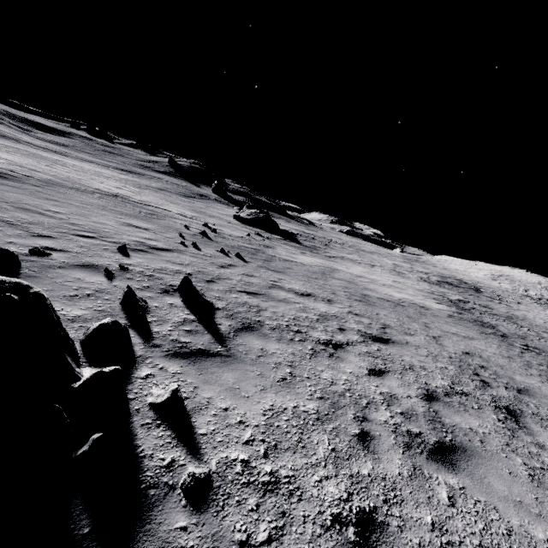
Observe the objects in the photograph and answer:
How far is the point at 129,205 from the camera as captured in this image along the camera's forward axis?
17.1 meters

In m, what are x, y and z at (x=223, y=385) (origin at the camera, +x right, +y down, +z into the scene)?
(-0.74, 1.64, 4.03)

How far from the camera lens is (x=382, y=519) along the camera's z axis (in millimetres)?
2822

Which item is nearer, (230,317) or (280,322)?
(230,317)

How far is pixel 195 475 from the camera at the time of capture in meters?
2.57

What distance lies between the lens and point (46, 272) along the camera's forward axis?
5551 millimetres

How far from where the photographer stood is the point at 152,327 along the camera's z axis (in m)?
4.89

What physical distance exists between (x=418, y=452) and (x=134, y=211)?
16517 millimetres

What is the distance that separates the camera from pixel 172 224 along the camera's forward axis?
50.4 ft

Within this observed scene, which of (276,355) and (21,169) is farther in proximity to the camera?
(21,169)

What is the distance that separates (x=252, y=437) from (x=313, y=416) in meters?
1.12

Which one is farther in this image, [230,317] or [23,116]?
[23,116]

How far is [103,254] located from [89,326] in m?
4.27

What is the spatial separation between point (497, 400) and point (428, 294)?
51.7 ft

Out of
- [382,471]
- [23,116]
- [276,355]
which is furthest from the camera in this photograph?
[23,116]

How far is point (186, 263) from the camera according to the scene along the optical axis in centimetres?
927

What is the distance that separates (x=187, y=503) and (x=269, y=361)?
109 inches

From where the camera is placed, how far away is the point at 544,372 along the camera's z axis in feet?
34.1

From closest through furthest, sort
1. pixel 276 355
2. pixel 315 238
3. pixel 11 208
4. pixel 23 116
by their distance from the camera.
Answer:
pixel 276 355 < pixel 11 208 < pixel 315 238 < pixel 23 116

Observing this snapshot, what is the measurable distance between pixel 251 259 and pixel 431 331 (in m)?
8.26

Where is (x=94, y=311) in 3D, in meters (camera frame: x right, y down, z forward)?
(-3.14, 0.65, 4.79)

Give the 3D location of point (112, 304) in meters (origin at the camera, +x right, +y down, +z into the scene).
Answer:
(-3.07, 0.58, 5.21)

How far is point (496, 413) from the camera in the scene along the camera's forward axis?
5953 millimetres
